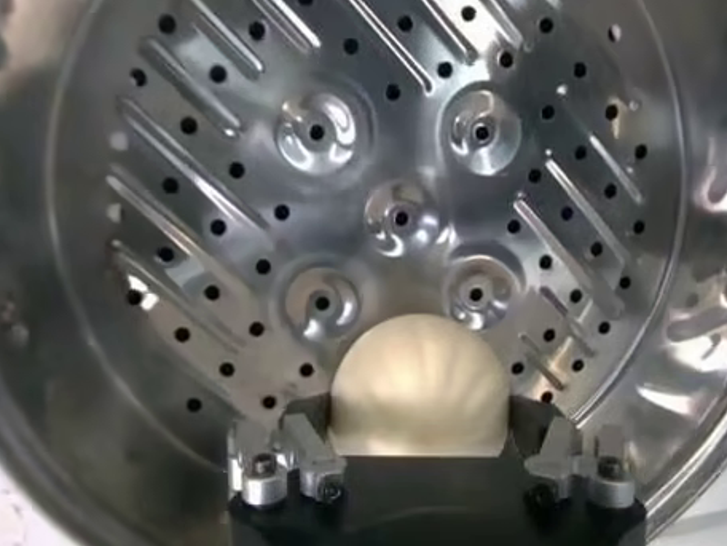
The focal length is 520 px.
(1) Now find how far pixel (455, 77) is from pixel (719, 542). Answer in millimetres.
Solution: Around 482 millimetres.
(2) Could you work out the distance between pixel (503, 110) and pixel (211, 275)? Answer in millimetres.
Solution: Around 140 millimetres.
(3) Taking 1000 millimetres as the threshold, is pixel (719, 542) beyond it from the camera? Yes or no?
Solution: No.
(4) Any idea how far pixel (345, 289) is from pixel (675, 463)? Answer in millimetres.
Solution: Around 147 millimetres.
(5) Let me know the depth of pixel (345, 289). Answer in millimetres.
Solution: Around 226 millimetres.
(6) What's the z-distance of pixel (503, 110) from the camera? Answer in millimetres.
Solution: Around 220 millimetres.
(7) From the camera, how far is pixel (455, 77)? Answer in millimetres.
Solution: Around 216 millimetres.
(8) If I'm looking through this camera, how far away is pixel (211, 275)? Answer in millimetres.
Solution: Around 217 millimetres.
